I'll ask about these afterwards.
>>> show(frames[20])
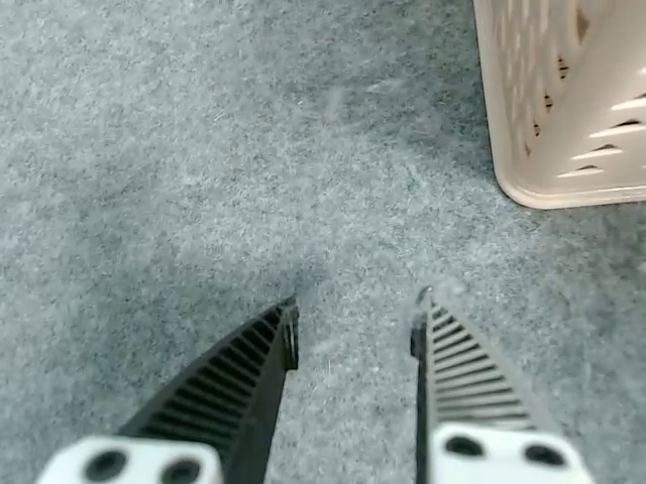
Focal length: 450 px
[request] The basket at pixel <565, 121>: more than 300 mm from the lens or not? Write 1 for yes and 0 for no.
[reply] 0
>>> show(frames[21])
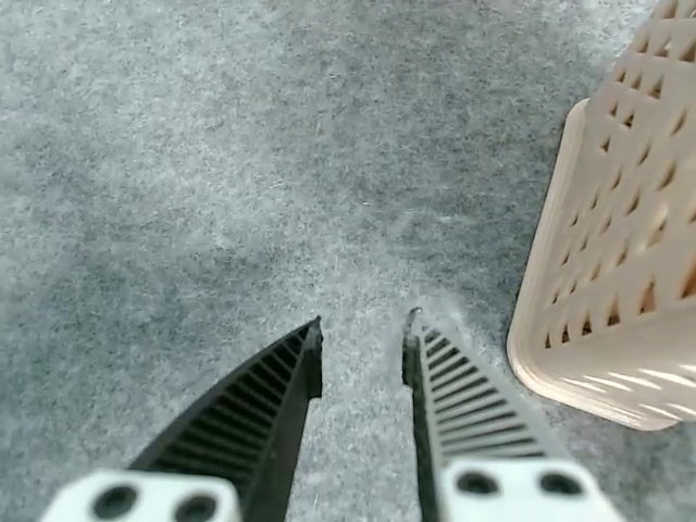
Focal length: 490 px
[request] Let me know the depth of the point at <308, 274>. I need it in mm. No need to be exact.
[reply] 209
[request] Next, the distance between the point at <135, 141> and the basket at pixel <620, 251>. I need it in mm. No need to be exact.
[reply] 204
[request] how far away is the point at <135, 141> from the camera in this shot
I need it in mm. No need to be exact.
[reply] 230
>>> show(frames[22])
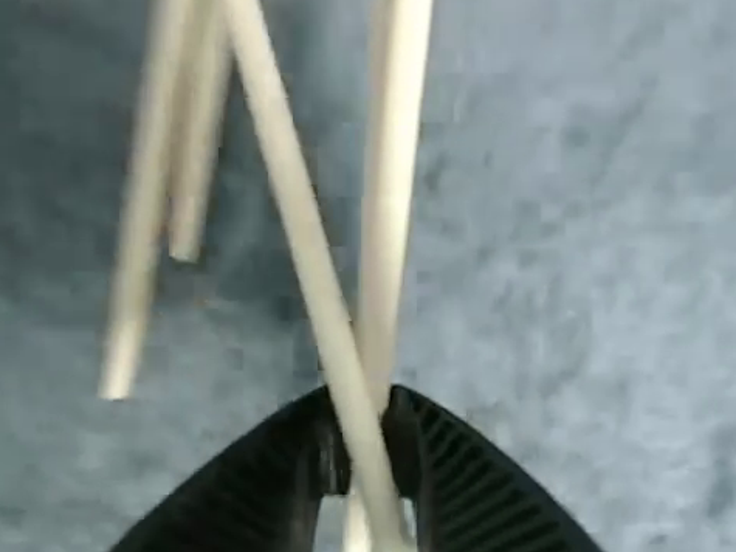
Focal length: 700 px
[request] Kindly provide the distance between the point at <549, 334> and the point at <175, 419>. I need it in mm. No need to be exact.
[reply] 79
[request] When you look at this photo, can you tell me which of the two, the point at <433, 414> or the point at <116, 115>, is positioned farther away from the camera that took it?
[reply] point at <116, 115>
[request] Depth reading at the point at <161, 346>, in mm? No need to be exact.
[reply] 146
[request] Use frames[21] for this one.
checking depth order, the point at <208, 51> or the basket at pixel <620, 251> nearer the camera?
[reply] basket at pixel <620, 251>
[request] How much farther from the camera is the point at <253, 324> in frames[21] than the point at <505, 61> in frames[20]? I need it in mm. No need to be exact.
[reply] 32
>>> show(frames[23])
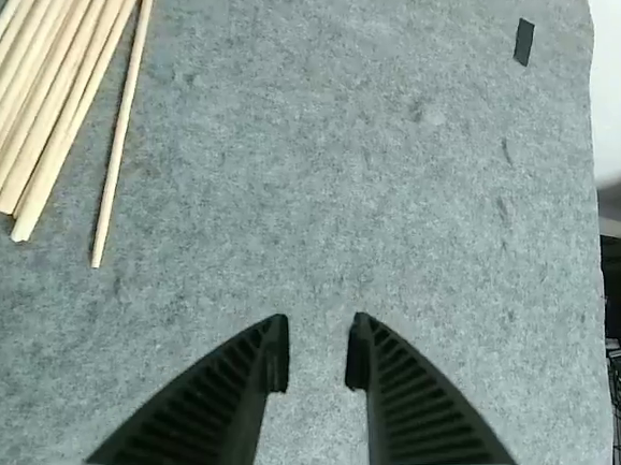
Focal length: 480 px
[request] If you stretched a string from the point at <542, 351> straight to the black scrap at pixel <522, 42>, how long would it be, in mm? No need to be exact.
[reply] 295
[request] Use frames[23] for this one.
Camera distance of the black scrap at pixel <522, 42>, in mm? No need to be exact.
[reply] 473
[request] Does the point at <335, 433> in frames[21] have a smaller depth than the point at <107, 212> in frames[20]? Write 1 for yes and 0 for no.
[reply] 1
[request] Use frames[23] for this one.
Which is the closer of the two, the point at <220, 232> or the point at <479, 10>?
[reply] point at <220, 232>
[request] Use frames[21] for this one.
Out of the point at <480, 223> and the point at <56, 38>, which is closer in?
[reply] point at <480, 223>
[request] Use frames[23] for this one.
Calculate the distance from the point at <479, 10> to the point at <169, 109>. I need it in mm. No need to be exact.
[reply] 316
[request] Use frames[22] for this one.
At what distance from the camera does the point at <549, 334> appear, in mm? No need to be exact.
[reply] 138
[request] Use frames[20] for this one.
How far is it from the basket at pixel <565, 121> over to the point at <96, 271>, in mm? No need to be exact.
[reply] 204
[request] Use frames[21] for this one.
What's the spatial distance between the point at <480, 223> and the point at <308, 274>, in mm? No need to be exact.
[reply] 78
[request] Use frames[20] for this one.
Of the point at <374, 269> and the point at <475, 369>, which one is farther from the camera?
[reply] point at <374, 269>
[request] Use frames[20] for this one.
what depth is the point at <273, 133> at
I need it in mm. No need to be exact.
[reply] 216
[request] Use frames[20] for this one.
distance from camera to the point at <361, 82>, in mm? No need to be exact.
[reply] 212
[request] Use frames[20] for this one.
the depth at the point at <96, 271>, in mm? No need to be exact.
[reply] 220
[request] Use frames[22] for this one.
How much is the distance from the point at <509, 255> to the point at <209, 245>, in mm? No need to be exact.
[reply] 59
